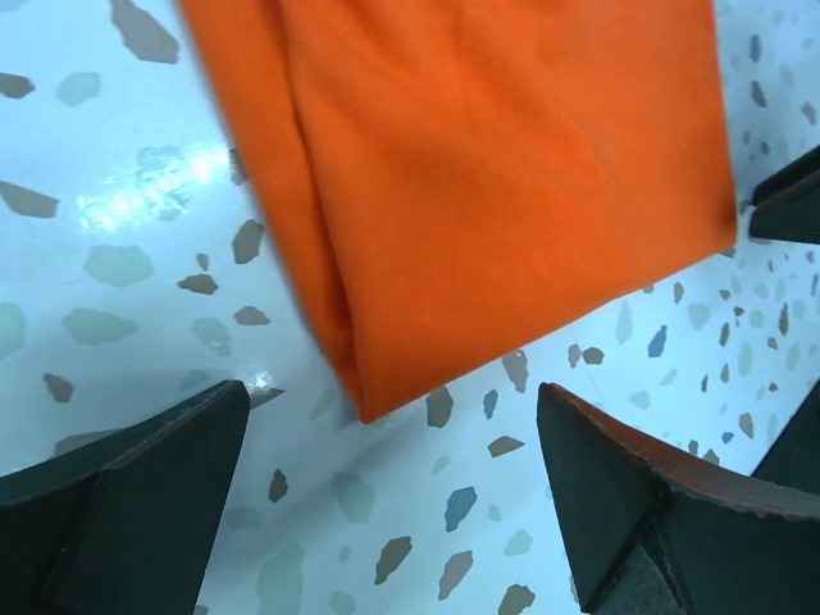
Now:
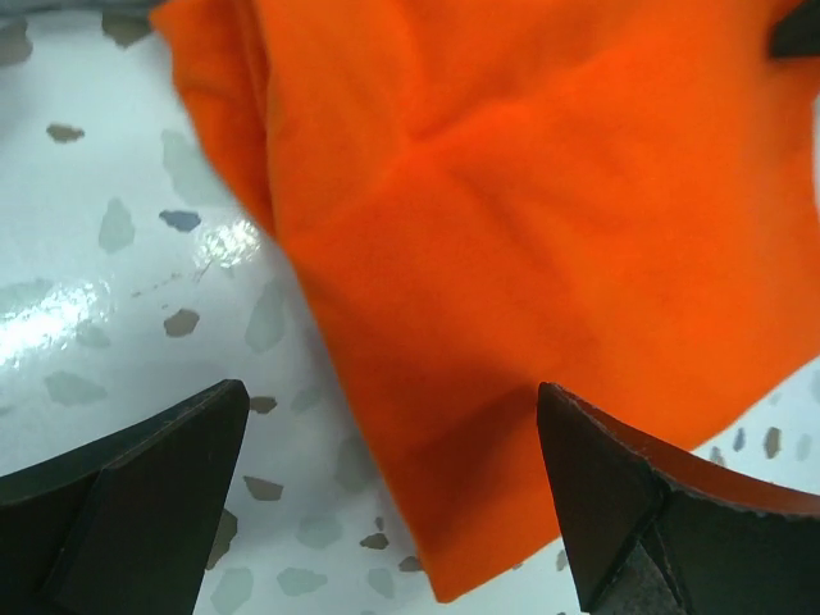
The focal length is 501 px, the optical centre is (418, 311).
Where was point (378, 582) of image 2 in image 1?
[208, 334]
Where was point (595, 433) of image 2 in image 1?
on the gripper
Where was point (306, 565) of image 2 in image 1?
[105, 306]
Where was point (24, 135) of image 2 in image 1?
out of view
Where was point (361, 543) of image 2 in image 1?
[180, 284]
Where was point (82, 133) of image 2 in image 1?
out of view
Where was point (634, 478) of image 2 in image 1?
on the gripper
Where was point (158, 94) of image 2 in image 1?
out of view
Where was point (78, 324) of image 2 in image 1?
out of view
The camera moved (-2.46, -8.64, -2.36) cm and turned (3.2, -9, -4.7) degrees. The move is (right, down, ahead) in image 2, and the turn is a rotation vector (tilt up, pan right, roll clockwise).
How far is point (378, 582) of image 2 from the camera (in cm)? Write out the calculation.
Match in image 1: (208, 334)
Lens distortion: small
Without the rotation = (208, 334) rotated by (-3.2, 9, 4.7) degrees = (293, 347)
Shift in y = 347 - 582 = -235 px
Pixels from centre = 347 - 311 = 36 px
Depth = (focal length × move down - pixels from centre × move ahead) / shift = (501 × (-8.64) - 36 × (-2.36)) / (-235) = (-4328.64 - (-84.96)) / (-235) = -4243.68 / (-235) = 18.1 cm
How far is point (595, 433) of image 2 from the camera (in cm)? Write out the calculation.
Match in image 1: it moves with the camera, so can't triangulate
Depth ≈ 10.3 cm
